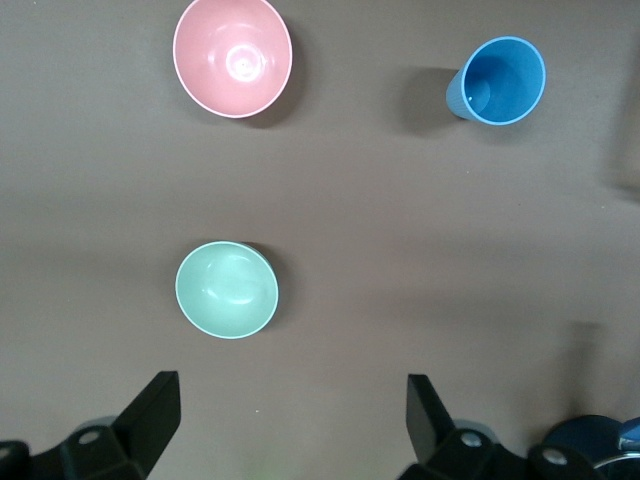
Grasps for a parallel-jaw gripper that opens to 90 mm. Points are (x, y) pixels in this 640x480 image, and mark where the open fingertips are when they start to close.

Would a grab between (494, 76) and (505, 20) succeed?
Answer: Yes

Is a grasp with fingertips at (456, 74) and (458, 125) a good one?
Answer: No

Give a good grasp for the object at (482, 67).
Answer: [[480, 43], [504, 127]]

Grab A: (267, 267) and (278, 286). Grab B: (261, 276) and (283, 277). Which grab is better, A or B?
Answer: B

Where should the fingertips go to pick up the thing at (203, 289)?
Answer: [[245, 299], [275, 320]]

